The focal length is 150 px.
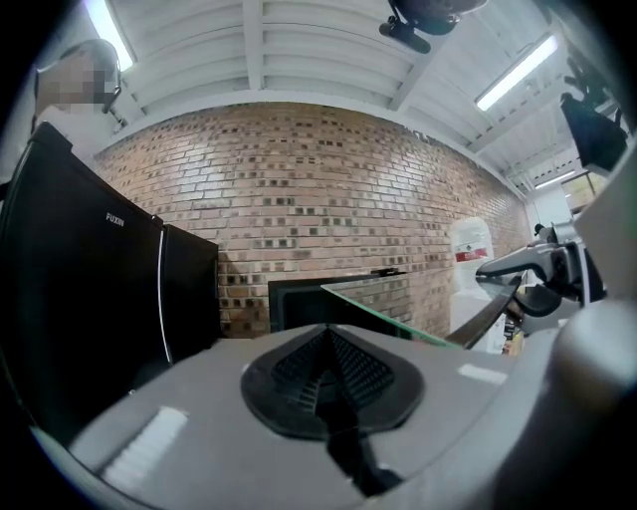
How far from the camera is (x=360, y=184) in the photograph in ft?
2.964

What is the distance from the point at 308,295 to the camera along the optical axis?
1.271 feet

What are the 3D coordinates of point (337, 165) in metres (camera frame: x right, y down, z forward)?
(0.113, -0.568, 0.895)

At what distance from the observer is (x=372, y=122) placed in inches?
41.16

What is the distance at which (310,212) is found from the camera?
81.4cm

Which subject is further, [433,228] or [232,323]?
[433,228]

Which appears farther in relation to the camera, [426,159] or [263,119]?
[426,159]

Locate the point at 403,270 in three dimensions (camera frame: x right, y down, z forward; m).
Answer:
(0.522, 0.111, 0.871)

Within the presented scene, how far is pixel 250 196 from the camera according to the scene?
30.11 inches

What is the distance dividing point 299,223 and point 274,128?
0.748m

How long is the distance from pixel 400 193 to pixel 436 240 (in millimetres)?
446

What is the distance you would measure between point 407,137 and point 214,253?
1793 mm

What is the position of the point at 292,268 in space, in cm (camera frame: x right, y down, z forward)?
(-14.5, 8.0, 75.4)

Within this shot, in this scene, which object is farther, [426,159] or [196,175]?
[426,159]

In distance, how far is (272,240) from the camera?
75.5 cm

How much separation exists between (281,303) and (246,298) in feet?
1.417

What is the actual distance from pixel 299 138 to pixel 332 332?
1.150 meters

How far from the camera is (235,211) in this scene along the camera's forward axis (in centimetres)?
73.9

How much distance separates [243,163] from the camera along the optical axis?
782 millimetres

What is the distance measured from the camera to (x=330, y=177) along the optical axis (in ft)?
2.858

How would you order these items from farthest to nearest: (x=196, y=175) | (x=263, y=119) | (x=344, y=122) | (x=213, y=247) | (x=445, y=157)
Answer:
(x=445, y=157) → (x=344, y=122) → (x=263, y=119) → (x=196, y=175) → (x=213, y=247)

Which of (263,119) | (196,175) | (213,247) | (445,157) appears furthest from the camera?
(445,157)

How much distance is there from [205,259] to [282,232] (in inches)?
15.38
